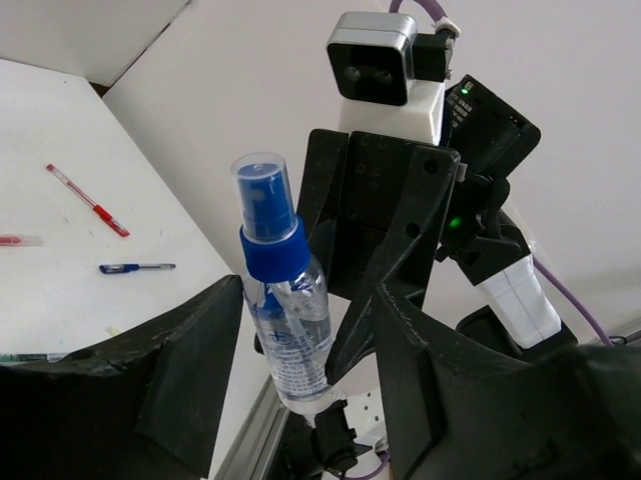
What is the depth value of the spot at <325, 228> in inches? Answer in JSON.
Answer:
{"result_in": 8.6}
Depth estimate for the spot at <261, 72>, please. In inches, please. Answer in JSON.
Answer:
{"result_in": 30.7}
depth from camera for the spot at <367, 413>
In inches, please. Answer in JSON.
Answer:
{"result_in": 22.9}
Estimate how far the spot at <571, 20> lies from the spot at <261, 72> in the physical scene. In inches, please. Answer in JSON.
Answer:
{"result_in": 21.7}
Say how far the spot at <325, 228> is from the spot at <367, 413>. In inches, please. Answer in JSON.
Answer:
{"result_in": 17.8}
